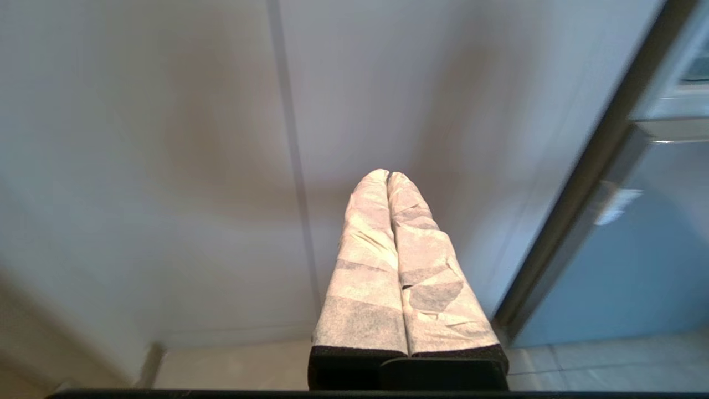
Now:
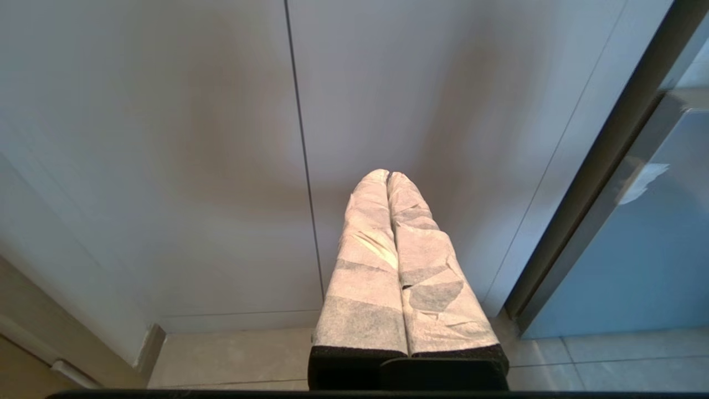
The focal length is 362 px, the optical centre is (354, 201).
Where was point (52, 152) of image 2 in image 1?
[57, 186]
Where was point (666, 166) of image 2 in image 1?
[639, 192]
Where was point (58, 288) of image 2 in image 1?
[62, 314]
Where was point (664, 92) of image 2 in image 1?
[633, 123]
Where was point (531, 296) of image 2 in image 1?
[519, 307]
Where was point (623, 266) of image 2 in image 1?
[605, 280]
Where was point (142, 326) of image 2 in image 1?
[142, 344]
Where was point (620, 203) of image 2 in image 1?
[598, 223]
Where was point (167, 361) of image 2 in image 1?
[166, 377]
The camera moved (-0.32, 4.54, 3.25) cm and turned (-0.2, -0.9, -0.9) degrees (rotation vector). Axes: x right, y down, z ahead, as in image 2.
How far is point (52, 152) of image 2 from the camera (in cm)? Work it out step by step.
In image 1: (57, 186)
Lens distortion: small
With the camera's turn undone = (57, 186) rotated by (0.2, 0.9, 0.9) degrees = (67, 180)
Parallax in y = 180 - 152 = 28 px
Pixels from centre = 180 - 201 = -21 px
Depth = (focal length × move down - pixels from centre × move ahead) / parallax = (362 × 4.54 - (-21) × 3.25) / 28 = (1643.48 - (-68.25)) / 28 = 1711.73 / 28 = 61.1 cm
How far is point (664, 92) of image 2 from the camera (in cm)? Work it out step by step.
In image 1: (633, 123)
Lens distortion: small
With the camera's turn undone = (633, 123) rotated by (0.2, 0.9, 0.9) degrees = (644, 125)
Parallax in y = 125 - 92 = 33 px
Pixels from centre = 125 - 201 = -76 px
Depth = (focal length × move down - pixels from centre × move ahead) / parallax = (362 × 4.54 - (-76) × 3.25) / 33 = (1643.48 - (-247)) / 33 = 1890.48 / 33 = 57.3 cm
